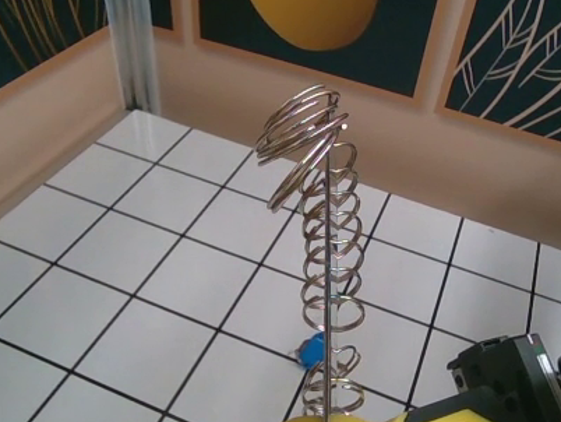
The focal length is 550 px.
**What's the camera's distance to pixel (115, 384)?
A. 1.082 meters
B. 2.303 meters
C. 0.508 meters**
C. 0.508 meters

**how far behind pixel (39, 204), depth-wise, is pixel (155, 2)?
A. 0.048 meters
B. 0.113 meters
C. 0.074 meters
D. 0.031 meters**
B. 0.113 meters

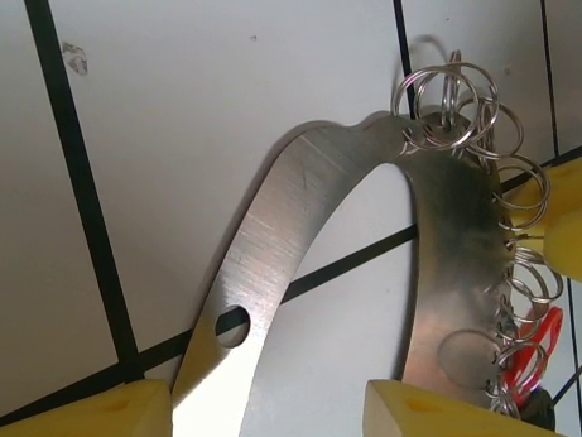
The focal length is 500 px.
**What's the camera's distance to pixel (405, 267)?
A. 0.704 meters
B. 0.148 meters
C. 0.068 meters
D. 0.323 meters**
B. 0.148 meters

